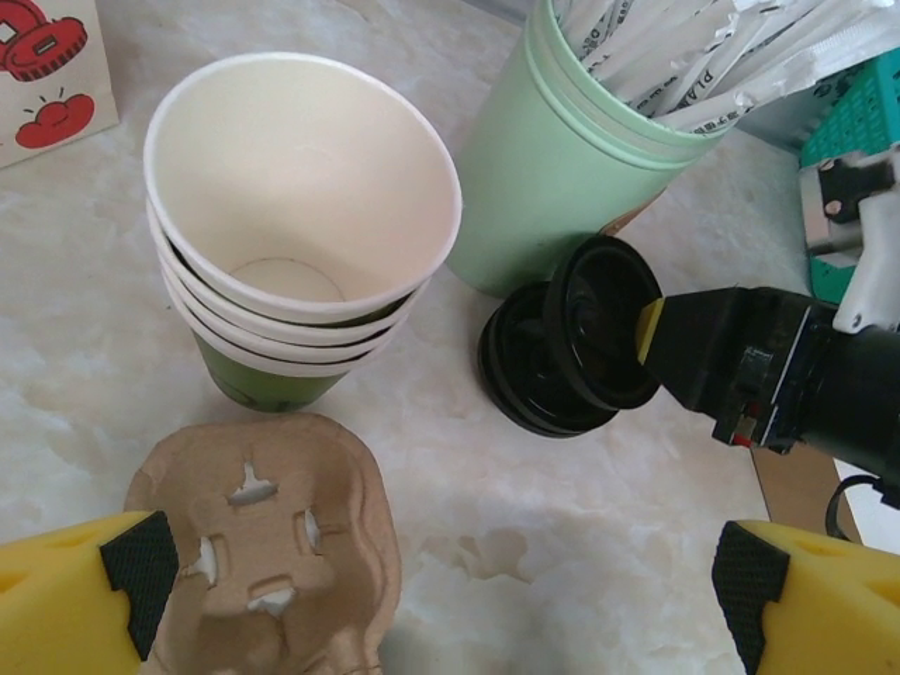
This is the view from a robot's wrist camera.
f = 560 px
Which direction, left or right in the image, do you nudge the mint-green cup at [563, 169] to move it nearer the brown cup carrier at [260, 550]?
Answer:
left
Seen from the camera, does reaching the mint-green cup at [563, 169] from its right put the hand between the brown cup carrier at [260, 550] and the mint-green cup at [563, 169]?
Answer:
no
